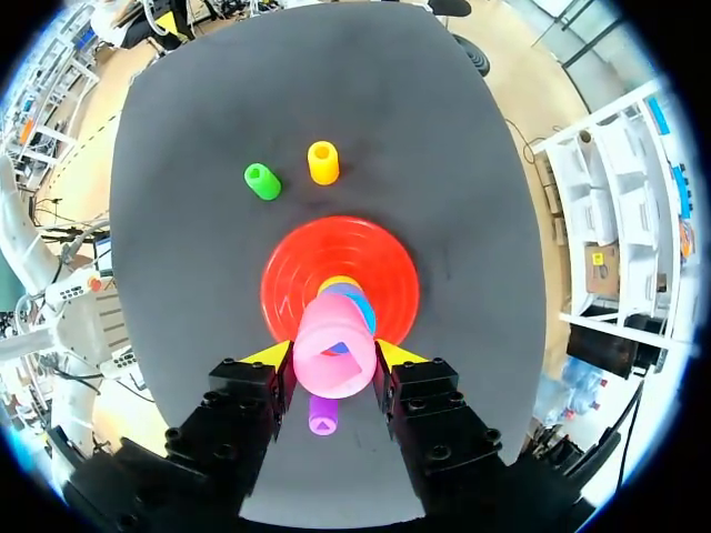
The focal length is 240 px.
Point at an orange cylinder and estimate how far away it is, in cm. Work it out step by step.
Location: (324, 169)
Edges: (309, 165), (338, 161)
Apparent span = √((338 − 309)² + (165 − 161)²) = 29 px
True span ≈ 2.7 cm
Distance from the camera = focal length × true span / apparent span = 240 × 2.7 / 29 = 22.3 cm
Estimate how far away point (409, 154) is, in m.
0.25
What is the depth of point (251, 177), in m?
0.20
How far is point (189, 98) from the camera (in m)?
0.25
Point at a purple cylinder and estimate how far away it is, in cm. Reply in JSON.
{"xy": [322, 408], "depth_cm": 22.5}
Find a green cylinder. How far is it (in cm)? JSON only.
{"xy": [260, 178], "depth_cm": 20.1}
